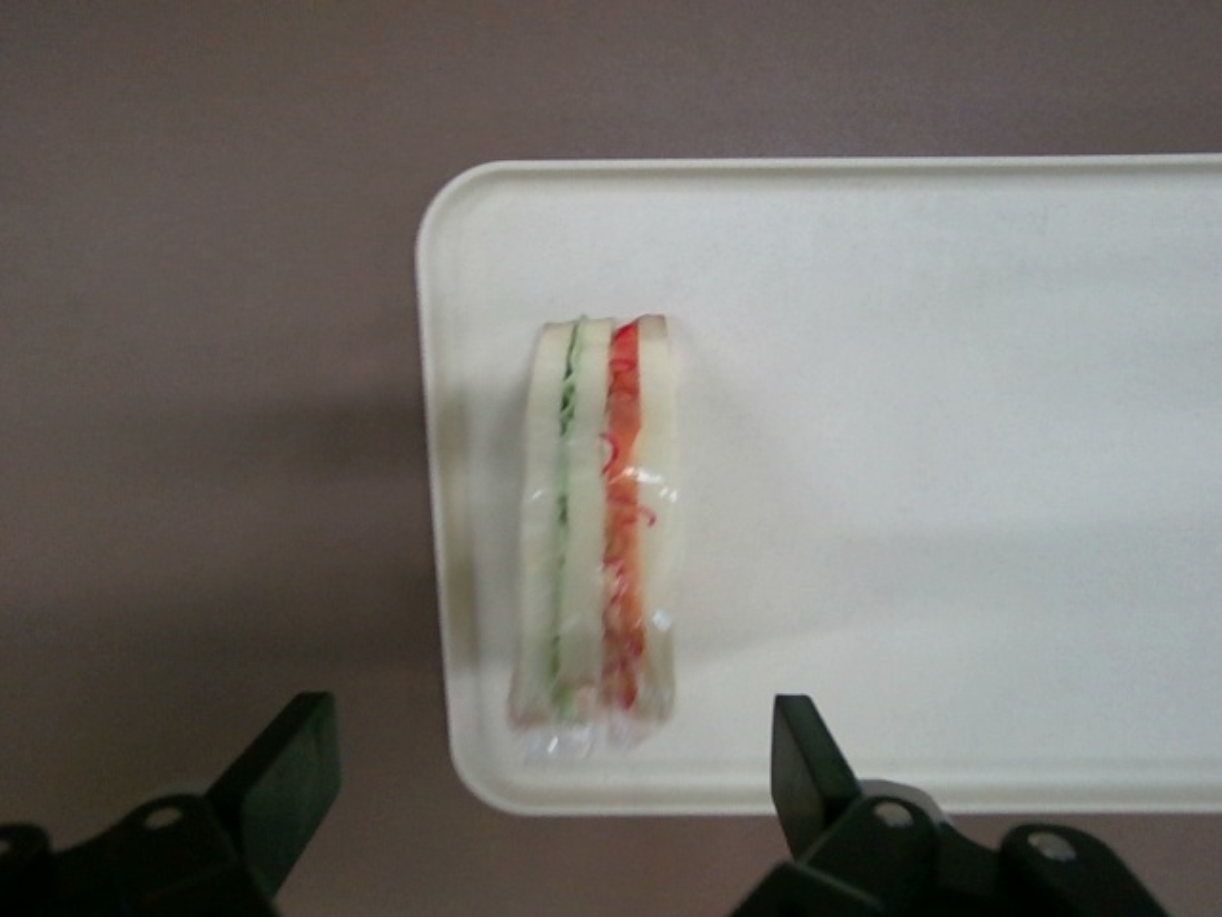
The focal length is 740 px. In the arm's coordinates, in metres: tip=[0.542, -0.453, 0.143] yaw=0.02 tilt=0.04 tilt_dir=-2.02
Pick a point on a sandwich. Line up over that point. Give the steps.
Sandwich: pixel (594, 526)
Spot straight below the gripper: (576, 612)
Gap right in the image ~ 0.004 m
Gap up in the image ~ 0.020 m
Image right, in the arm's axes = (cos(yaw), sin(yaw)) = (cos(0.02), sin(0.02)) = (1.000, 0.020)
Image up, in the arm's axes = (-sin(yaw), cos(yaw)) = (-0.020, 1.000)
Move = gap right * image right + gap up * image up = 0.004 * (1.000, 0.020) + 0.020 * (-0.020, 1.000) = (0.004, 0.020) m
New position = tip + move = (0.542, -0.453) + (0.004, 0.020) = (0.546, -0.433) m
Length of the move = sqrt(0.004**2 + 0.020**2) = 0.02040 m
Lined up before moving (within 0.02 m)? 0.02040 >= 0.02, so no
